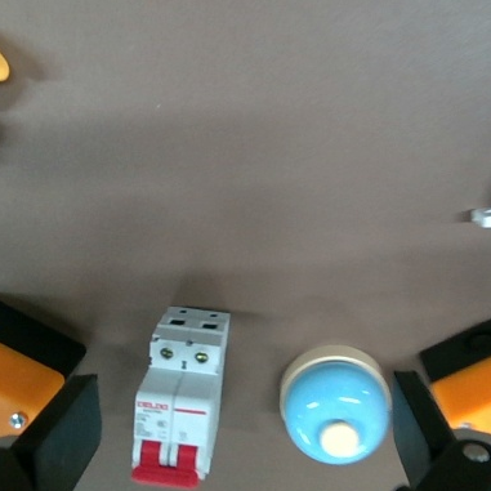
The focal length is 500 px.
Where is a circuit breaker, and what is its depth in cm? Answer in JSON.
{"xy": [179, 411], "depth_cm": 23.3}
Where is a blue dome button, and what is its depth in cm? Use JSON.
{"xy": [335, 402], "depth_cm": 26.2}
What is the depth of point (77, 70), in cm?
26.2
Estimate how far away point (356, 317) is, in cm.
28.9
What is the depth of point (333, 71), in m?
0.26
